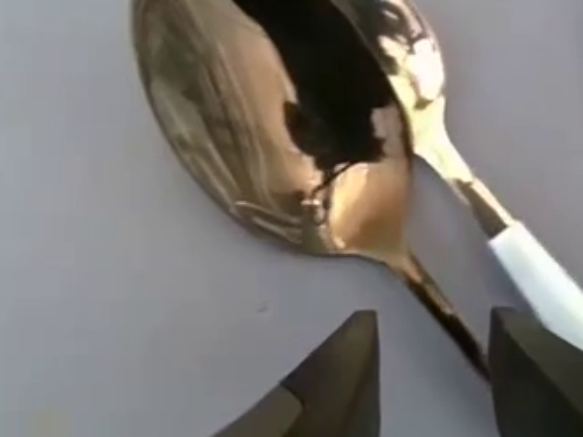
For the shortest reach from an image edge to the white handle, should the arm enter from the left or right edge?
right

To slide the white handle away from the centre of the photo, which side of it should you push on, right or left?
left

